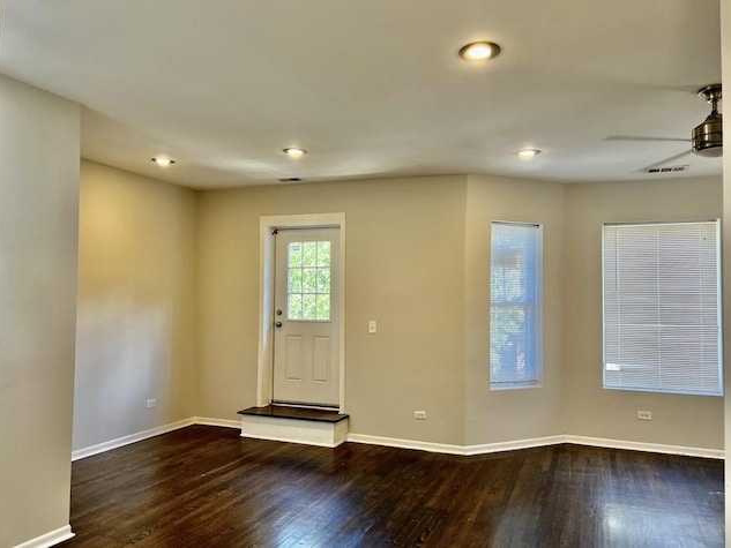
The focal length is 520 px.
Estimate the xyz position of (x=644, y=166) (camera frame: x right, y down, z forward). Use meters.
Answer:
(2.33, -0.90, 4.35)

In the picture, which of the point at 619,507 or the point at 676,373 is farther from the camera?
the point at 676,373

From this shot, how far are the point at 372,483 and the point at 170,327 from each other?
276 cm

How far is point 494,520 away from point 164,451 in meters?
2.93

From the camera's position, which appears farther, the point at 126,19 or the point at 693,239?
the point at 693,239

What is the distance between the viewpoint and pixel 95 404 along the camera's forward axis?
4502 mm

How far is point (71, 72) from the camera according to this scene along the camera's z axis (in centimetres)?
257

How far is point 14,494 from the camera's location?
8.73 feet

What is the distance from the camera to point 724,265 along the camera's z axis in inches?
54.8

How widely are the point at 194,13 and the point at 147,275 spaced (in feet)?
11.7

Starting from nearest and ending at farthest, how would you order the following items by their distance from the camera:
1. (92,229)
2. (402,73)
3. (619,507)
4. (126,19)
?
(126,19), (402,73), (619,507), (92,229)

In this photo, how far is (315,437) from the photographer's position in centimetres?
489

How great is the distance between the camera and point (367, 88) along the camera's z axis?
108 inches

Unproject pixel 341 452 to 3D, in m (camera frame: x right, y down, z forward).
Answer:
(-0.22, 1.60, 4.66)

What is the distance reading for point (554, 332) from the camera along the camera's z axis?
5021 mm

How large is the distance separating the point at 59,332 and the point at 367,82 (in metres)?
2.18

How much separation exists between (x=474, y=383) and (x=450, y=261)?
3.69 ft

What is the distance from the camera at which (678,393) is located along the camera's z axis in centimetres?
472

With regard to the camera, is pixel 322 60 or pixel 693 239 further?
pixel 693 239

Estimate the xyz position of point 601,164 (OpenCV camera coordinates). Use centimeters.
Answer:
(194, -90, 429)

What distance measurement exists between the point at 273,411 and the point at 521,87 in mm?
3839

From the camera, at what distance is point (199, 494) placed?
3644 millimetres

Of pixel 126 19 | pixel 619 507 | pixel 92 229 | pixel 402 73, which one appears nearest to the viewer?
pixel 126 19
